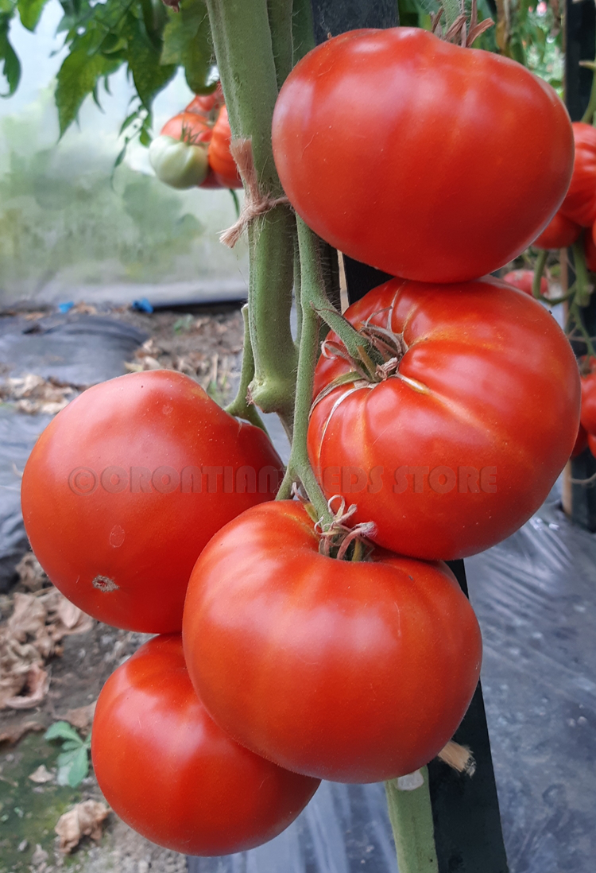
**Hey, how wide's the green unripe tomato near [178, 161] (metres)?**
roughly 0.053 m

**width check, the large red tomato near [421, 153] vs 0.2 m: is it wider**
no

**What depth would a depth sensor at the camera report for the large red tomato near [421, 153] (metres)?**
roughly 0.295 m

**How wide is the green plant stem near [323, 301], so I know how far to open the claw (metres)?**
roughly 0.010 m

**how big is the tomato cluster near [377, 444] lengthwise
Measure in metres.**
roughly 0.275 m

